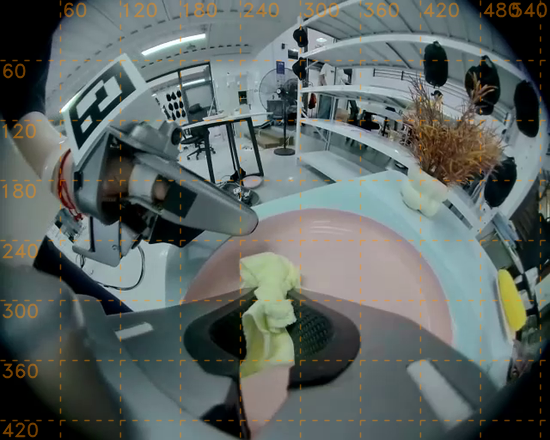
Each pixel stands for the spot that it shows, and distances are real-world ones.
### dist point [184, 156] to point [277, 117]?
approximately 2.75 m

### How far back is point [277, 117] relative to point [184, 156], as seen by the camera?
approximately 0.56 m

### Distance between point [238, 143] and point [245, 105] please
approximately 1.44 m

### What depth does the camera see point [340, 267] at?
approximately 0.13 m

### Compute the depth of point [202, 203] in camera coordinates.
approximately 0.08 m

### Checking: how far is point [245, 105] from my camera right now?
approximately 2.92 m

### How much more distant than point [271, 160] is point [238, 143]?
approximately 0.84 m

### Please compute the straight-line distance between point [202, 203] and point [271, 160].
approximately 2.18 m

